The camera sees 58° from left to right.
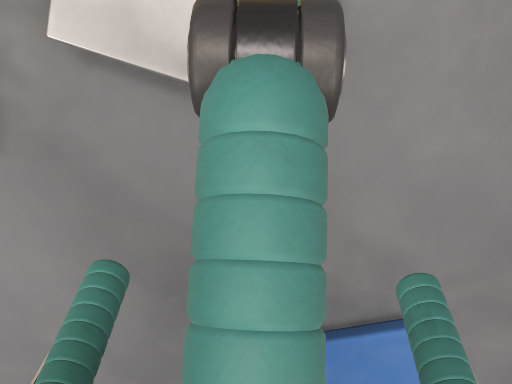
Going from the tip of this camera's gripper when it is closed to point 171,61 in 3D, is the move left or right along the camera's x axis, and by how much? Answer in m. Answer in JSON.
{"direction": "left", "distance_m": 0.037}

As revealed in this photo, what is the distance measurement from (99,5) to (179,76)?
0.039 m

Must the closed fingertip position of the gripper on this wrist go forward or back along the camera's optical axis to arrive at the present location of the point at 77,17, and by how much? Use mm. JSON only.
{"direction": "forward", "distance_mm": 44}

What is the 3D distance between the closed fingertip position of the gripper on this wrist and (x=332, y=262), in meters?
0.159

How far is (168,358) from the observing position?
352mm

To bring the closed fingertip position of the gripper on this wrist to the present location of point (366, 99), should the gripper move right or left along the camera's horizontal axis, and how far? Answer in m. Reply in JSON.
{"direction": "right", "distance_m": 0.049}

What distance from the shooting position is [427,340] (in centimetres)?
12.7

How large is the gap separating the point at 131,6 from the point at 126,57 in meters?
0.020

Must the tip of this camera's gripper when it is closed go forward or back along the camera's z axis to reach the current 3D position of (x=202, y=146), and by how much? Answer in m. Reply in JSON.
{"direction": "back", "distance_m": 0.087}

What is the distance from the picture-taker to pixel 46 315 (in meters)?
0.326

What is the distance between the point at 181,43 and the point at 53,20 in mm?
50

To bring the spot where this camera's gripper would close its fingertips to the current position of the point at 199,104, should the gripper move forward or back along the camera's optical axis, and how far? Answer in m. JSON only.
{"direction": "back", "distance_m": 0.084}

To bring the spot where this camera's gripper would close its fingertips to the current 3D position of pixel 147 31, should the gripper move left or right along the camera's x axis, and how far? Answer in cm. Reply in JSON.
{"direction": "left", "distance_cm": 4.5}

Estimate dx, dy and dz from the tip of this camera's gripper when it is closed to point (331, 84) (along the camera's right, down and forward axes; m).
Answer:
(0.005, -0.016, -0.086)

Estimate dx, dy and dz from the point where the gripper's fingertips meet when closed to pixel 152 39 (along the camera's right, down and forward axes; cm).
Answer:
(-4.3, -6.5, 4.9)

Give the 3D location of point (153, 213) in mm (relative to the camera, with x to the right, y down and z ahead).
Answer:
(-59, 12, 262)

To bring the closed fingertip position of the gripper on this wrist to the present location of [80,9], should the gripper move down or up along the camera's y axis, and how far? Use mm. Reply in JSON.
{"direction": "up", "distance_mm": 75}

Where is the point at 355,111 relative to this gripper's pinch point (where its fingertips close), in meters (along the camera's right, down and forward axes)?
(0.045, -0.043, 0.085)

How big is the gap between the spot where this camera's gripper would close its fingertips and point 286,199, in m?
0.091

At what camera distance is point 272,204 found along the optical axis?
0.134ft
